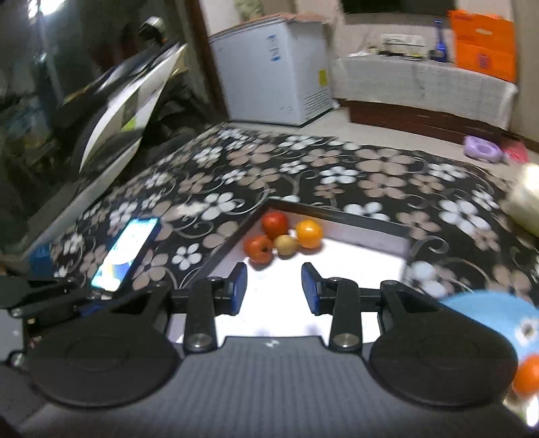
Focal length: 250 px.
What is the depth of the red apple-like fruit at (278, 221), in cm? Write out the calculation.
True size: about 3.0 cm
Endpoints: (263, 229), (287, 218)
Size in pixels = sqrt((287 - 263)^2 + (229 - 218)^2) = 26 px
Distance = focal length * true size / size in pixels = 250 * 3.0 / 26 = 28.8 cm
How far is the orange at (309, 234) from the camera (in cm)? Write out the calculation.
True size: about 3.2 cm
Endpoints: (307, 219), (312, 248)
Size in pixels = sqrt((312 - 307)^2 + (248 - 219)^2) = 29 px
Distance = focal length * true size / size in pixels = 250 * 3.2 / 29 = 27.6 cm
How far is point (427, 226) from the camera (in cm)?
26.9
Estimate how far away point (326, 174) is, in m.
0.406
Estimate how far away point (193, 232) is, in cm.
34.9
